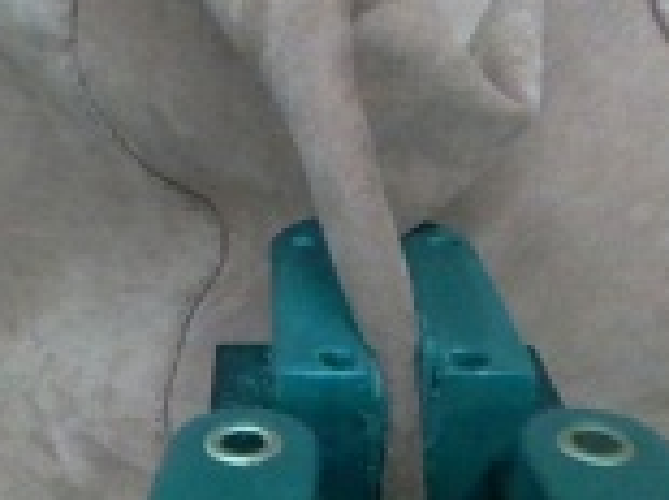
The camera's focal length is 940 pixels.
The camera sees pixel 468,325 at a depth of 0.09 m.
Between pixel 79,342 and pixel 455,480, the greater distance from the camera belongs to pixel 79,342.
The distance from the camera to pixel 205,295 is 0.15 m.
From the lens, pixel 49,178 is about 0.16 m away.
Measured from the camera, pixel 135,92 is 0.14 m away.
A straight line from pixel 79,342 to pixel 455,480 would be 0.09 m long.
